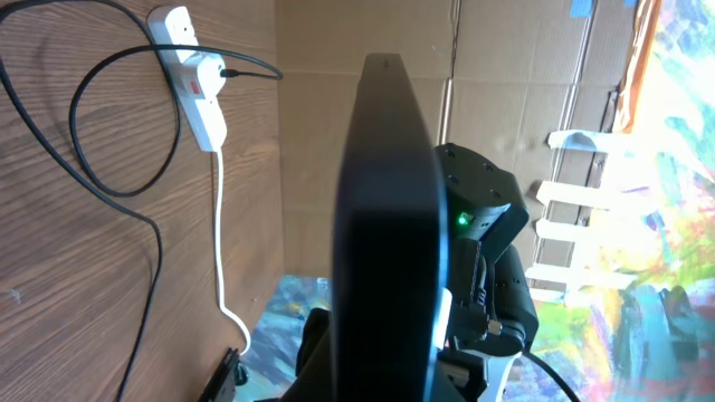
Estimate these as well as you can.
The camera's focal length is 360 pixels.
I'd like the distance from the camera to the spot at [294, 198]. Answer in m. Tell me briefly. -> About 1.028m.
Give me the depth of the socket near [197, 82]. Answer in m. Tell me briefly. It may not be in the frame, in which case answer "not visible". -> 0.456m from the camera.
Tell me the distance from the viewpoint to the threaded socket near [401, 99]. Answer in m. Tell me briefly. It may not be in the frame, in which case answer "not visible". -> not visible
